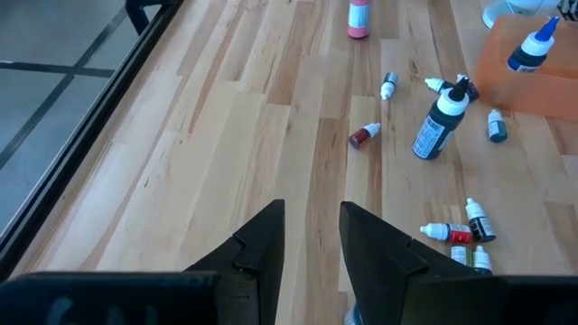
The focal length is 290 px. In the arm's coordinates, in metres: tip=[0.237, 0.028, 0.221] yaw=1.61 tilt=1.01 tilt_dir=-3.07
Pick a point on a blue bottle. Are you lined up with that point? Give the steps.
Blue bottle: pixel (533, 49)
Where the gripper would land if lowered vertically: (317, 323)
Error right in the picture ≈ 0.268 m
Error up in the picture ≈ 0.262 m
Picture right, in the arm's axes = (cos(yaw), sin(yaw)) = (cos(1.61), sin(1.61)) = (-0.039, 0.999)
Picture up, in the arm's axes = (-sin(yaw), cos(yaw)) = (-0.999, -0.039)
Move = error right × picture right + error up × picture up = 0.268 × (-0.039, 0.999) + 0.262 × (-0.999, -0.039) = (-0.272, 0.258) m
New position = tip + move = (0.237, 0.028) + (-0.272, 0.258) = (-0.035, 0.286) m
Length of the move = √((-0.272)² + 0.258²) = 0.375 m
Lined up (within 0.02 m)? 0.375 ≥ 0.02, so no
